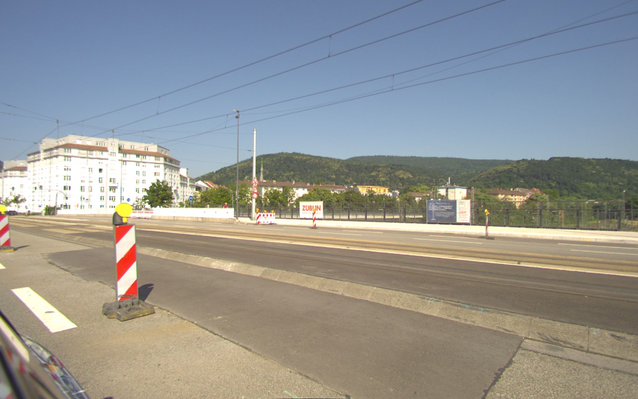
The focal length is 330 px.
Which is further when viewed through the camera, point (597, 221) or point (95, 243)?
point (597, 221)

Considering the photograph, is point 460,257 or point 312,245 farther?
point 312,245

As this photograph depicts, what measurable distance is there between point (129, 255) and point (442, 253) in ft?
29.5

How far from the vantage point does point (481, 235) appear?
787 inches

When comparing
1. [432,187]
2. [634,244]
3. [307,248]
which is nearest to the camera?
[307,248]

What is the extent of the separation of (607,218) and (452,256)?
18.6 m

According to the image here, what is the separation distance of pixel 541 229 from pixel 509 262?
17770 mm

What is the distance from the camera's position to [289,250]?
9.59 m

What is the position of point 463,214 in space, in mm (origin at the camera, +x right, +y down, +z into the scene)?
(11556, 1193, 25607)

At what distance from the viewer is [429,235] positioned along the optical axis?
775 inches

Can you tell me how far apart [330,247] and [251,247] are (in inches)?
97.3

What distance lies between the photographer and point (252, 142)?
117 feet

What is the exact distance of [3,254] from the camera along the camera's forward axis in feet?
35.7

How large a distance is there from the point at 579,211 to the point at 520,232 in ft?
16.9

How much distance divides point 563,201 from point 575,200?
2.16 ft

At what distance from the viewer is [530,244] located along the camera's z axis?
14.4 meters

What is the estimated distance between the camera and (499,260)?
775 centimetres

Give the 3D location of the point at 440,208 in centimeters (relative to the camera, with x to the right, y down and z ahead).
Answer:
(1022, 80, 2680)

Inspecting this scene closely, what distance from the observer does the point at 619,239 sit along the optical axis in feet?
52.7

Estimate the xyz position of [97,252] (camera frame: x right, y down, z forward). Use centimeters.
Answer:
(-679, 166, 1039)

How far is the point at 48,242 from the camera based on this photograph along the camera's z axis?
13.9 m

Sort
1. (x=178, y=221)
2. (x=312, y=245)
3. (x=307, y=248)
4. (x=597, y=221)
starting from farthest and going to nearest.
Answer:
(x=178, y=221), (x=597, y=221), (x=312, y=245), (x=307, y=248)

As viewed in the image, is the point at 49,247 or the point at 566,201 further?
the point at 566,201
